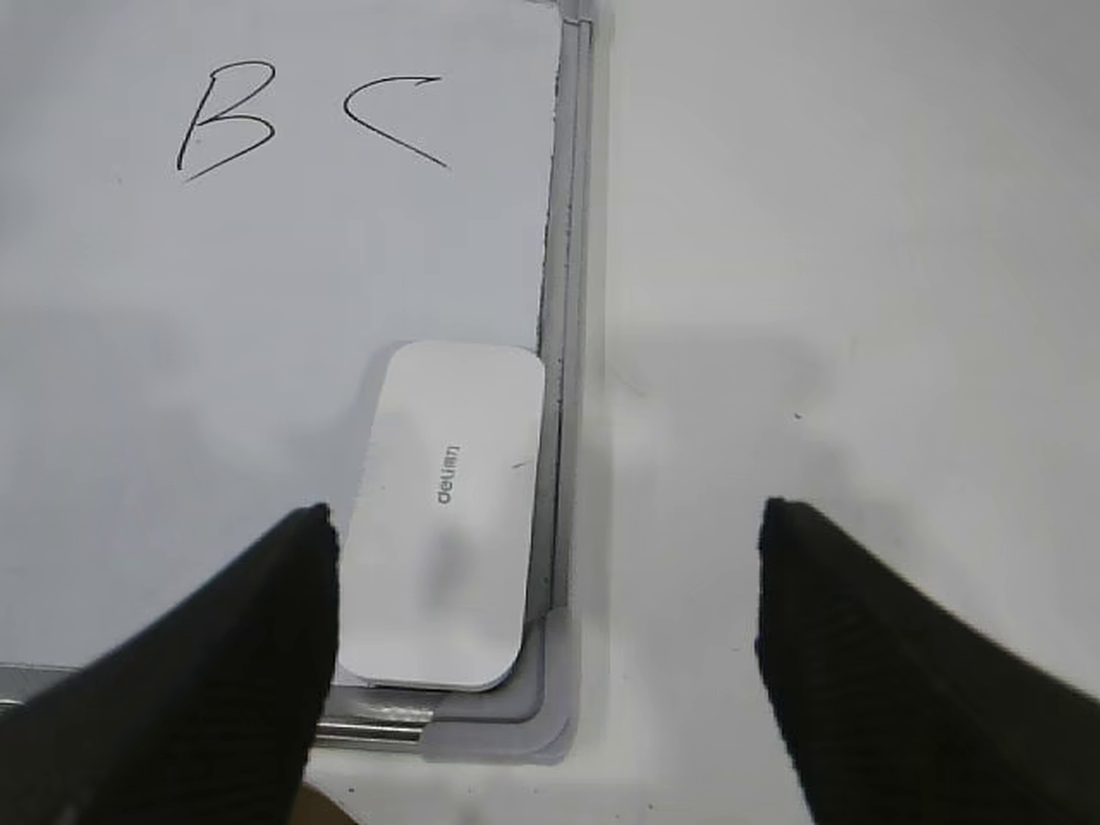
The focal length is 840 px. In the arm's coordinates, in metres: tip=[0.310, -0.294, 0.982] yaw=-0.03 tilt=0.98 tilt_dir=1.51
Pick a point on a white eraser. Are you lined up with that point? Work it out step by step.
White eraser: at (444, 509)
Going straight down, the gripper lands at: (510, 748)
Gap right in the image ≈ -0.024 m
Gap up in the image ≈ 0.071 m
Image right, in the arm's axes = (cos(yaw), sin(yaw)) = (cos(-0.03), sin(-0.03)) = (1.000, -0.030)
Image up, in the arm's axes = (-sin(yaw), cos(yaw)) = (0.030, 1.000)
Move = gap right × image right + gap up × image up = -0.024 × (1.000, -0.030) + 0.071 × (0.030, 1.000) = (-0.022, 0.072) m
New position = tip + move = (0.310, -0.294) + (-0.022, 0.072) = (0.288, -0.222) m
Distance to move = √((-0.022)² + 0.072²) = 0.075 m
Lined up (within 0.02 m)? 0.075 ≥ 0.02, so no
